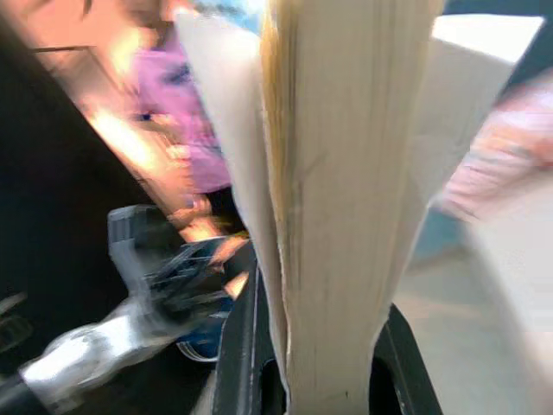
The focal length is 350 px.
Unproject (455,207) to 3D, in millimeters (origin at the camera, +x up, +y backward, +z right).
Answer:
(-14, -874, 450)

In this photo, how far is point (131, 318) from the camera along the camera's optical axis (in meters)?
0.318

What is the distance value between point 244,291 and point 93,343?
12.37 inches

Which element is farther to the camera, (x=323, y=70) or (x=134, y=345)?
(x=134, y=345)

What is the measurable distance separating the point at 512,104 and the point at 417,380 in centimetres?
104.3

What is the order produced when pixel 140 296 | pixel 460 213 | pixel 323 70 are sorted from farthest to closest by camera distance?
pixel 460 213 > pixel 140 296 > pixel 323 70

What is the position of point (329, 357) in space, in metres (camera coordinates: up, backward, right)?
(-0.028, -0.063, 0.010)

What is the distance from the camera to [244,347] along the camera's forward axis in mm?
65

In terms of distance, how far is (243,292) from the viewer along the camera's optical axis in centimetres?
7.7

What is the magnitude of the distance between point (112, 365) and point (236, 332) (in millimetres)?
319

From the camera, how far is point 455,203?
871mm

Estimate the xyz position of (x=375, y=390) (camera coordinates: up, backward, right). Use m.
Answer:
(-0.036, -0.066, 0.019)

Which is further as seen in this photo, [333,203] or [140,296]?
[140,296]

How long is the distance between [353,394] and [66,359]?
1.122ft

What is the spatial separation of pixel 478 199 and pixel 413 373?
0.922 metres

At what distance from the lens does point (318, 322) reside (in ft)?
0.203

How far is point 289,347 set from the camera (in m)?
0.063

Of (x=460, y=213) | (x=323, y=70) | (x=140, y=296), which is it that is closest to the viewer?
(x=323, y=70)

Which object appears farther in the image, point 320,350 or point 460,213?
point 460,213

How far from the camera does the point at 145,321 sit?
30.7 centimetres

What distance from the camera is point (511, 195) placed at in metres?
0.843

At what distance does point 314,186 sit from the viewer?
0.057 meters
